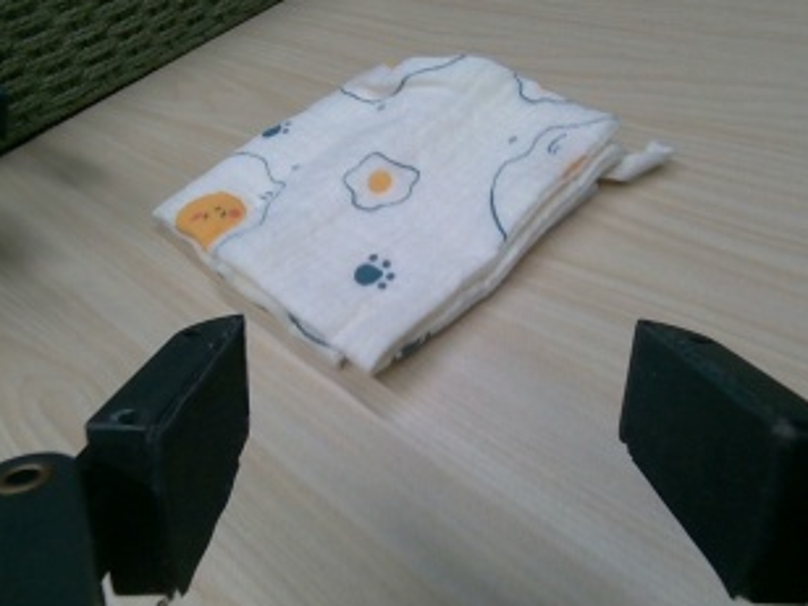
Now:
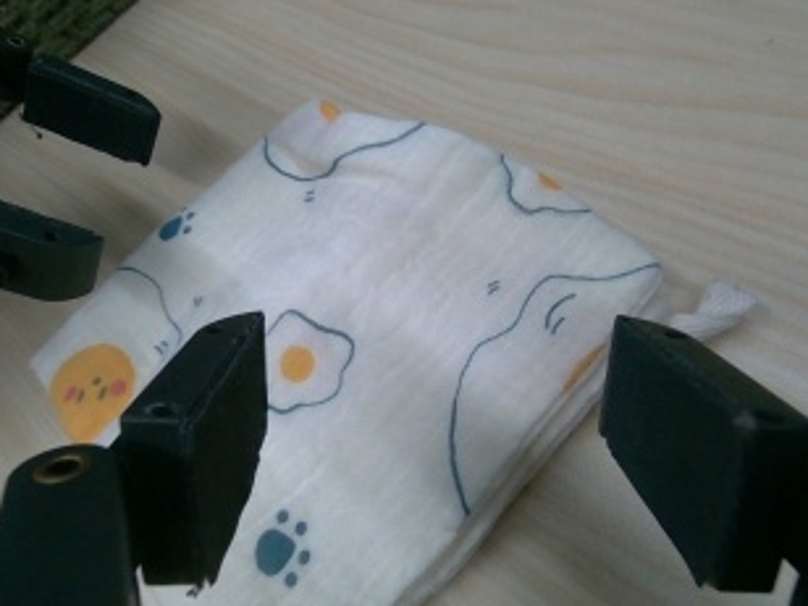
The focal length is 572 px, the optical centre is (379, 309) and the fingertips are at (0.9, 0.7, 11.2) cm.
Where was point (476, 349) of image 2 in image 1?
[503, 166]
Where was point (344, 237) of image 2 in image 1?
[413, 114]
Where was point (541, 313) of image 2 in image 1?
[545, 145]
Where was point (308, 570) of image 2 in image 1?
[394, 281]
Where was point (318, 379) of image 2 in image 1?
[395, 190]
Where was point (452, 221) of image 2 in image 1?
[483, 109]
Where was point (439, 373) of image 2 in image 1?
[478, 180]
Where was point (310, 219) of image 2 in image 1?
[383, 116]
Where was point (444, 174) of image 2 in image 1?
[478, 82]
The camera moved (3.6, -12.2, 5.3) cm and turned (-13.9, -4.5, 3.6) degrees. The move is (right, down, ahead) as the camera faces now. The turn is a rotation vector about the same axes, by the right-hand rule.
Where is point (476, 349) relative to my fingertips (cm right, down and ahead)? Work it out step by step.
Match in image 1: (503, 166)
Lens distortion: small
With the camera's turn undone = (503, 166) rotated by (13.9, 4.5, -3.6) degrees = (551, -10)
Shift in y = -10 - 349 = -359 px
Pixels from centre = -10 - 309 = -319 px
Depth = (focal length × move down - pixels from centre × move ahead) / shift = (572 × (-12.2) - (-319) × 5.3) / (-359) = (-6978.4 - (-1690.7)) / (-359) = -5287.7 / (-359) = 14.7 cm
Right of the camera = (x - centre x) × depth / focal length = (476 - 379) × 14.7 / 572 = 2.5 cm
Down from the camera = (y - centre y) × depth / focal length = (349 - 309) × 14.7 / 572 = 1.0 cm
Offset = (right, down, depth) - fingertips = (2.5, 1.0, 14.7) - (0.9, 0.7, 11.2) = (1.6, 0.3, 3.5) cm
Between the fingers? no
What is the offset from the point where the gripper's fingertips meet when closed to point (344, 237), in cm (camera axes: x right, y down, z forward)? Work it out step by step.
Match in image 1: (413, 114)
Lens distortion: small
With the camera's turn undone = (413, 114) rotated by (13.9, 4.5, -3.6) degrees = (447, -64)
Shift in y = -64 - 237 = -301 px
Pixels from centre = -64 - 309 = -373 px
Depth = (focal length × move down - pixels from centre × move ahead) / shift = (572 × (-12.2) - (-373) × 5.3) / (-301) = (-6978.4 - (-1976.9)) / (-301) = -5001.5 / (-301) = 16.6 cm
Right of the camera = (x - centre x) × depth / focal length = (344 - 379) × 16.6 / 572 = -1.0 cm
Down from the camera = (y - centre y) × depth / focal length = (237 - 309) × 16.6 / 572 = -2.1 cm
Offset = (right, down, depth) - fingertips = (-1.0, -2.1, 16.6) - (0.9, 0.7, 11.2) = (-1.9, -2.8, 5.4) cm
Between the fingers? no
